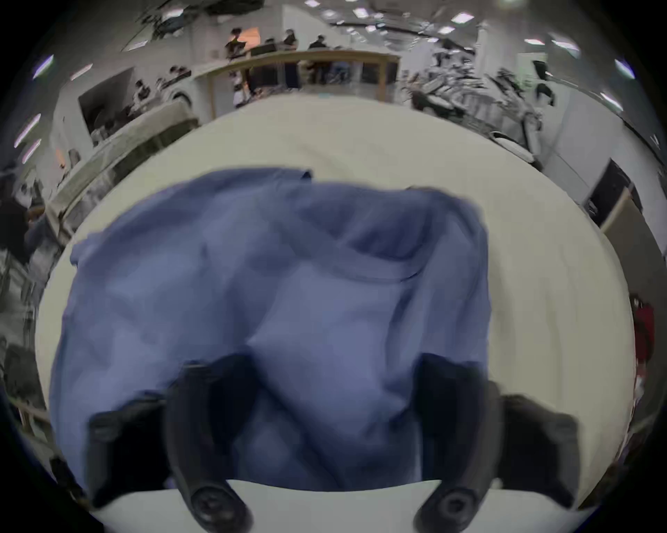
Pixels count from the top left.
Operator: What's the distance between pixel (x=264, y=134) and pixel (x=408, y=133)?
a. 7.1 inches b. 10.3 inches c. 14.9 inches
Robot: b
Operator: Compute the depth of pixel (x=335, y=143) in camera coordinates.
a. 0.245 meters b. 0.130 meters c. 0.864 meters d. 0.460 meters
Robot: a
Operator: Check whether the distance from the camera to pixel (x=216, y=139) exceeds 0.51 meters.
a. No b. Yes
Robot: a
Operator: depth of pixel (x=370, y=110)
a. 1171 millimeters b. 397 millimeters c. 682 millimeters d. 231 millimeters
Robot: b
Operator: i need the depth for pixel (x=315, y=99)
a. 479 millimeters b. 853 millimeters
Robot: a
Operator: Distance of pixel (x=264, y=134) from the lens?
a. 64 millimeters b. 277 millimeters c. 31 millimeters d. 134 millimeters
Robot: b
